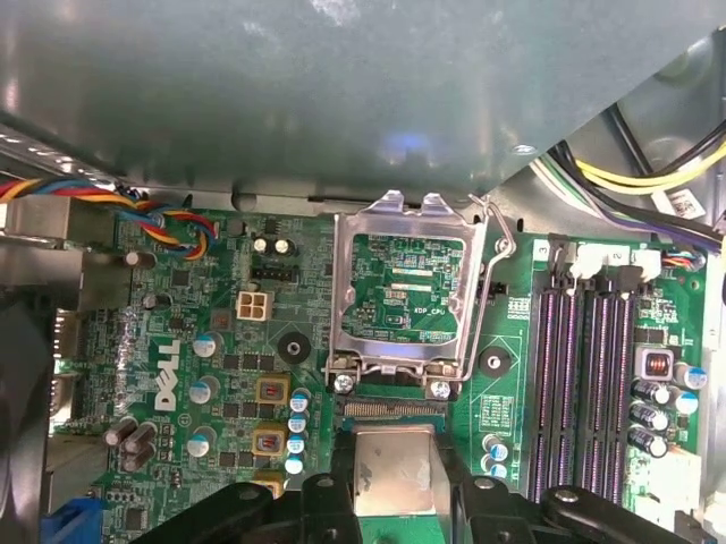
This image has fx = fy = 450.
Point (331, 178) and the open CPU socket @ (393, 408) are 8.5 cm apart.
Between point (483, 524) and the open CPU socket @ (393, 408), the more distant from the lens is the open CPU socket @ (393, 408).
Looking through the camera, point (437, 290) is about 16.8 cm away.
The photo places point (162, 455) at a depth of 16.5 cm.
By my estimate, point (94, 299) is 14.5 cm from the camera.
Comparing point (317, 289) and point (331, 178), the smaller distance from the camera belongs to point (331, 178).
